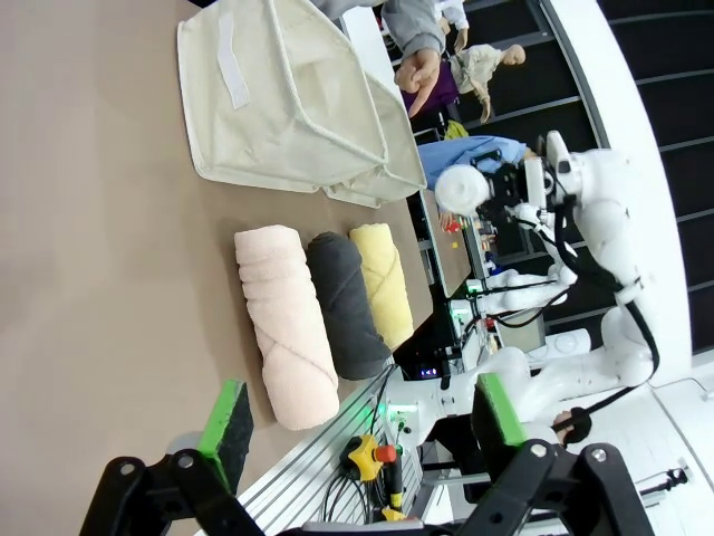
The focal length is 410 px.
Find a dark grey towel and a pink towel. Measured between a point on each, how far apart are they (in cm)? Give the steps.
Dark grey towel: at (360, 352), depth ≈ 53.9 cm
Pink towel: at (279, 289), depth ≈ 40.2 cm
Offset in the image plane ≈ 12.2 cm
Depth offset = 53.9 − 40.2 = 13.7 cm
Straight-line distance = √(offset in the image plane² + depth offset²) = √(12.2² + 13.7²) = 18.3 cm
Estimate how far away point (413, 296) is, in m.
1.046
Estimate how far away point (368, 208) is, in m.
0.884
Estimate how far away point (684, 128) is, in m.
2.984
